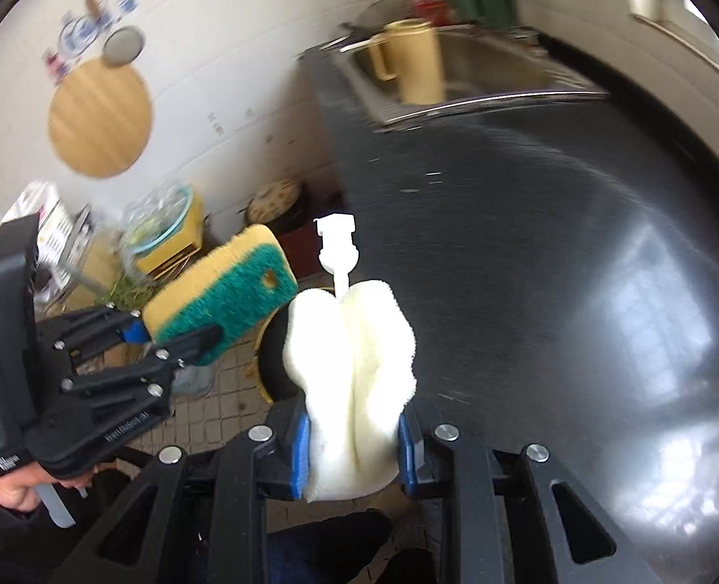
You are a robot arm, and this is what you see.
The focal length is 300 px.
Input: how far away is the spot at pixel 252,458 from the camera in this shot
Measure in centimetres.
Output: 6.3cm
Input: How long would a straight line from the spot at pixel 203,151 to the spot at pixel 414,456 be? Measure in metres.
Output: 1.180m
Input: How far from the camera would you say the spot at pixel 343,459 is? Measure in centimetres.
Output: 8.7cm
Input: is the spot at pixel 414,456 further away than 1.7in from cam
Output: yes
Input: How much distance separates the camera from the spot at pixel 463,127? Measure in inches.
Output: 11.7in
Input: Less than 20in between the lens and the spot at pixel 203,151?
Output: no
